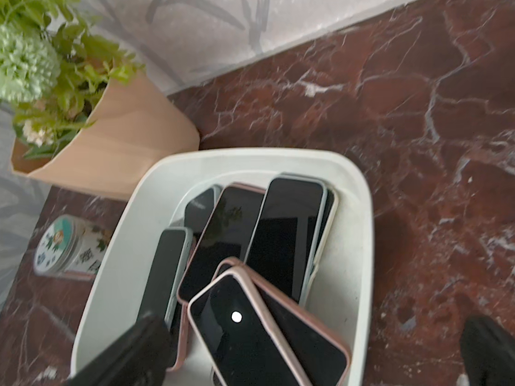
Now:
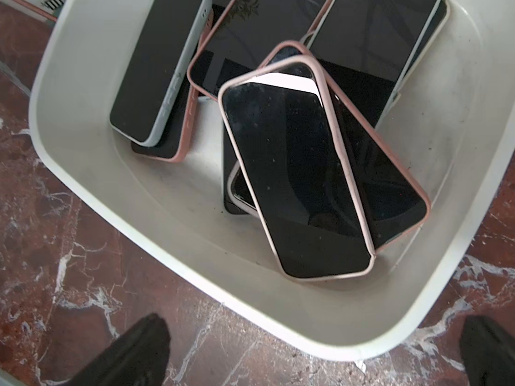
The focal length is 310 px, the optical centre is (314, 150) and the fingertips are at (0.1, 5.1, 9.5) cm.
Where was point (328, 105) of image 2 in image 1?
[255, 298]
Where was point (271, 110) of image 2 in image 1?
[221, 313]
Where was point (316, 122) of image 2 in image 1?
[252, 313]
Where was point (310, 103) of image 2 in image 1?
[243, 300]
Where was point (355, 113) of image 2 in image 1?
[277, 296]
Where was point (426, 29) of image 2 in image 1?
[322, 213]
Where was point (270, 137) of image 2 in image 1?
[226, 334]
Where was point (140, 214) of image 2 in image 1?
out of view
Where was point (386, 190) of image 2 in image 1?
[322, 350]
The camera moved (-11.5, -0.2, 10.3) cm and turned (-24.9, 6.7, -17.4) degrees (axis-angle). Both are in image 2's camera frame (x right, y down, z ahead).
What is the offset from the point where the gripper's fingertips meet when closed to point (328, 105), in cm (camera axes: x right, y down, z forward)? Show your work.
Match in image 1: (255, 298)
Lens distortion: small
Corrected for the turn = (255, 298) rotated by (24.9, -6.7, 17.4) degrees = (203, 130)
Disparity in x = 203 - 328 = -125 px
Pixels from centre = 203 - 314 = -111 px
Depth = (focal length * move right - pixels from centre * move ahead) / disparity = (310 * (-11.5) - (-111) * 10.3) / (-125) = (-3565 - (-1143.3)) / (-125) = -2421.7 / (-125) = 19.4 cm
Right of the camera ~ 0.9 cm
Down from the camera ~ -2.6 cm
Offset = (right, down, depth) - fingertips = (0.9, -2.6, 19.4) - (0.1, 5.1, 9.5) = (0.8, -7.7, 9.9) cm
Would the fingertips close on that exact spot? no
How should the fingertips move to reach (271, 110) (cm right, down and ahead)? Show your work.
Match in image 1: (221, 313)
Lens distortion: small
Corrected for the turn = (221, 313) rotated by (24.9, -6.7, 17.4) degrees = (168, 133)
Disparity in x = 168 - 271 = -103 px
Pixels from centre = 168 - 314 = -146 px
Depth = (focal length * move right - pixels from centre * move ahead) / disparity = (310 * (-11.5) - (-146) * 10.3) / (-103) = (-3565 - (-1503.8)) / (-103) = -2061.2 / (-103) = 20.0 cm
Right of the camera ~ -2.8 cm
Down from the camera ~ -2.4 cm
Offset = (right, down, depth) - fingertips = (-2.8, -2.4, 20.0) - (0.1, 5.1, 9.5) = (-2.9, -7.5, 10.5) cm
Would the fingertips close on that exact spot? no
